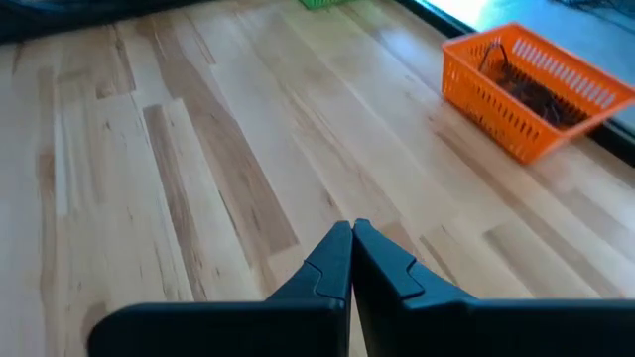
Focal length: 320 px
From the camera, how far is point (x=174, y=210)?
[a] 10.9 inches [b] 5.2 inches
a
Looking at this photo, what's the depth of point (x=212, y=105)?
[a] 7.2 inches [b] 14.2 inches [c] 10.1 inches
b
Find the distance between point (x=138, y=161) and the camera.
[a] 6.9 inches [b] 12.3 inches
b
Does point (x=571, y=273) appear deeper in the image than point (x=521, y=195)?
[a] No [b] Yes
a
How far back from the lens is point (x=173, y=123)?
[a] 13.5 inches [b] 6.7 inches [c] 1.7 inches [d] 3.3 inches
a
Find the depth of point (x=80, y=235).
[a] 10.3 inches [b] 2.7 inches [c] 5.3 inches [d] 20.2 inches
a
